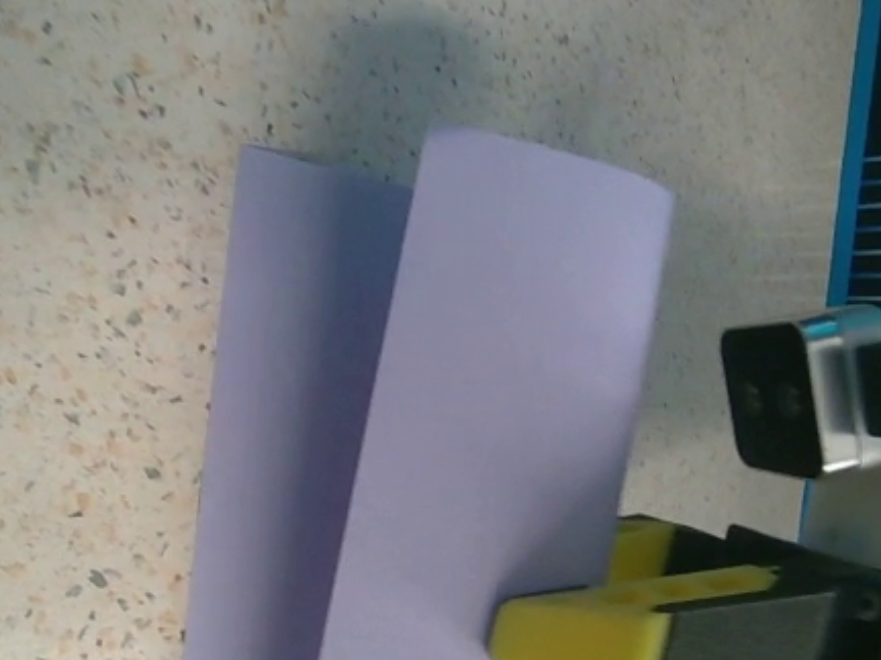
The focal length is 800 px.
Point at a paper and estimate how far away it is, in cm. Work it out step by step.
Position in the image: (503, 405)
Edge pixels: (346, 531), (596, 576)
Span in pixels = sqrt((596 - 346)**2 + (576 - 531)**2) = 254 px
Actual span ~ 6.1 cm
Depth = focal length * actual span / span in pixels = 800 * 6.1 / 254 = 19.2 cm
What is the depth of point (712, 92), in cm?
38.7
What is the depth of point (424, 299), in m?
0.177
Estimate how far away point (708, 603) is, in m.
0.163
